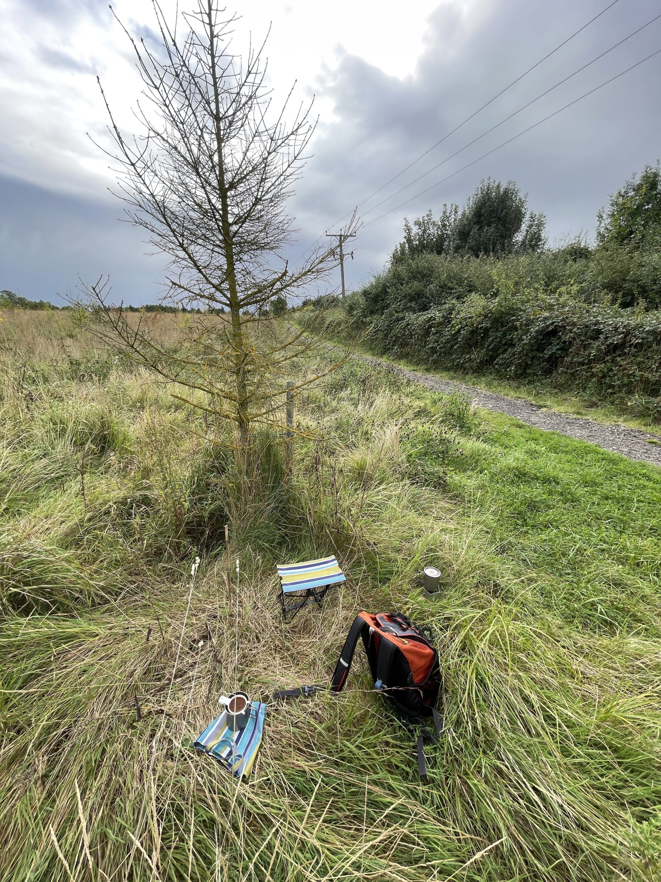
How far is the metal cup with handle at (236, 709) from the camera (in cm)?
147.3
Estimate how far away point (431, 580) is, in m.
2.10
